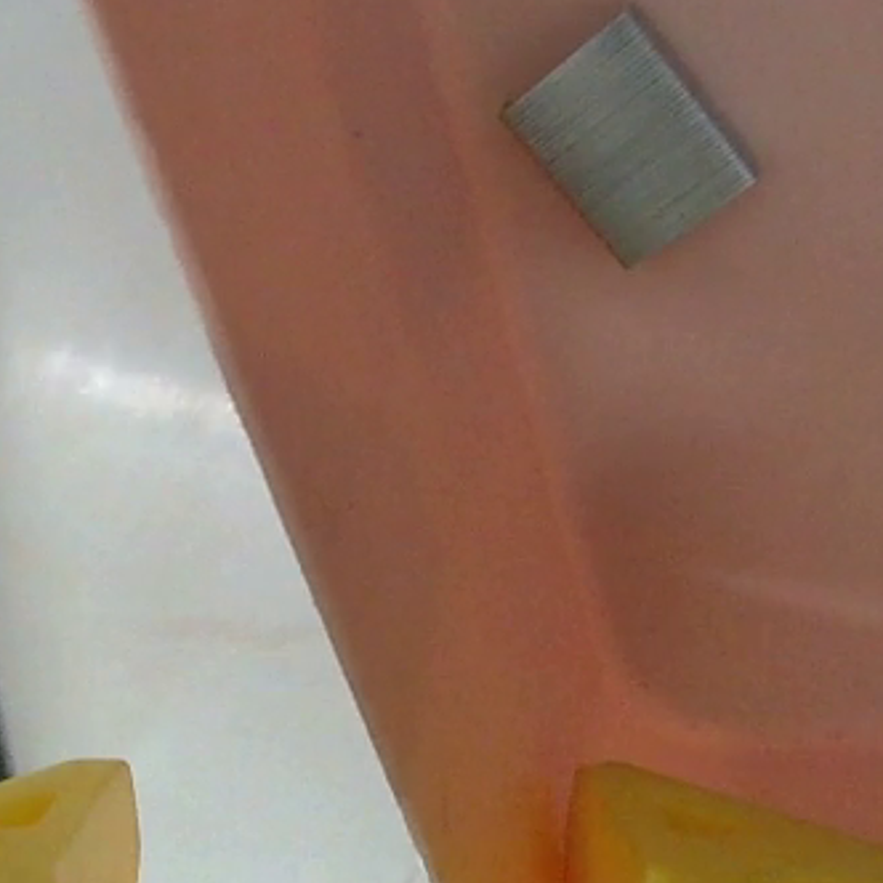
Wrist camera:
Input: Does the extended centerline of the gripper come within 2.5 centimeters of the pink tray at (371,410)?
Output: nope
